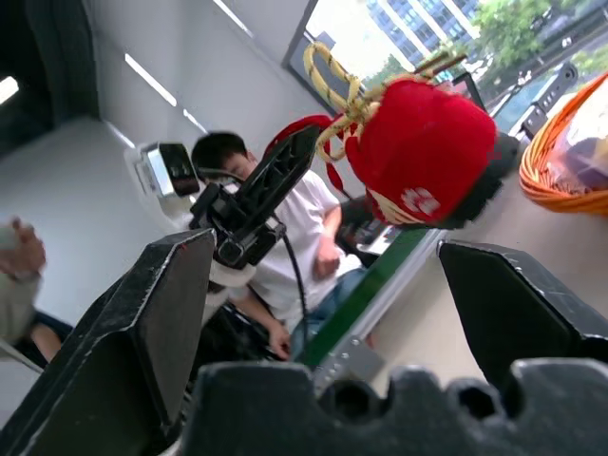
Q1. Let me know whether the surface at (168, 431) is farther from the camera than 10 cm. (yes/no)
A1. no

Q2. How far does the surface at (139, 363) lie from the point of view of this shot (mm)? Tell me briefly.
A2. Relative to the camera, the surface at (139, 363) sits at a depth of 64 mm.

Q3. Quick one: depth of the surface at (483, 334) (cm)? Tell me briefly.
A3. The range from the camera to the surface at (483, 334) is 8.5 cm.

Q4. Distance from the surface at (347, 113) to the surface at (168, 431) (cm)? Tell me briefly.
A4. A string stretched from the surface at (168, 431) to the surface at (347, 113) would measure 22.0 cm.

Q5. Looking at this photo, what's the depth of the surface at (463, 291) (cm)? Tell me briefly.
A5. Measured from the camera, the surface at (463, 291) is 9.5 cm away.

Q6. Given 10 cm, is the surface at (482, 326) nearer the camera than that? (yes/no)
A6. yes

